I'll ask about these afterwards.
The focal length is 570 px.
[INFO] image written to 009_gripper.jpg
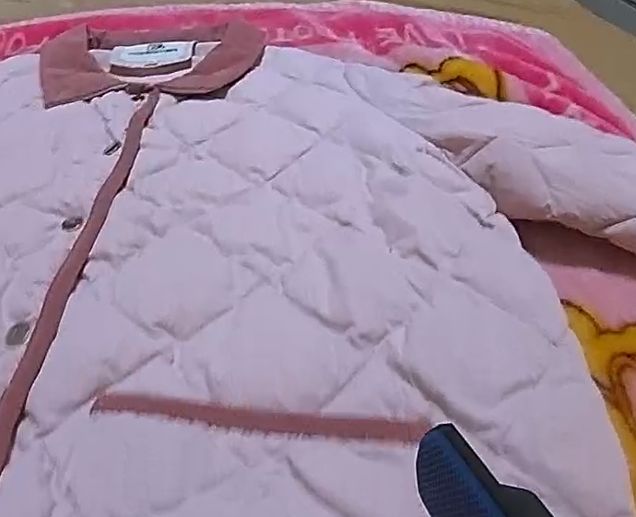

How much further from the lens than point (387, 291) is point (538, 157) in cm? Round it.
8 centimetres

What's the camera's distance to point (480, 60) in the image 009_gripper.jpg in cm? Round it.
63 centimetres

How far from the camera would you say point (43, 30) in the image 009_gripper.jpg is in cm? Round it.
67 centimetres

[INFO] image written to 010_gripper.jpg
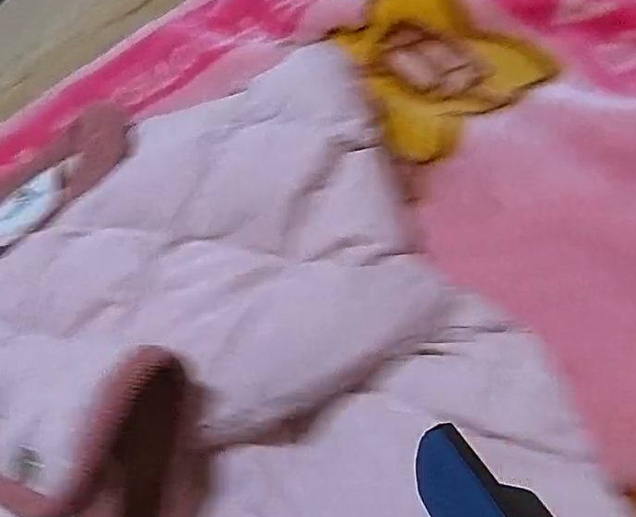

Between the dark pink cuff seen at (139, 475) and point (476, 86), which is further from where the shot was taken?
point (476, 86)

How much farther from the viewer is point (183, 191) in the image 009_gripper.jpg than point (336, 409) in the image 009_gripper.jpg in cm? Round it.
13 centimetres

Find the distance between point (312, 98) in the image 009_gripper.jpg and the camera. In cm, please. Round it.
46 centimetres

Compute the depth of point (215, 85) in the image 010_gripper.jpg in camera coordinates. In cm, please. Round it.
44 centimetres

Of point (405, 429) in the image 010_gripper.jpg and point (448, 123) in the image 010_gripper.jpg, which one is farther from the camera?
point (448, 123) in the image 010_gripper.jpg

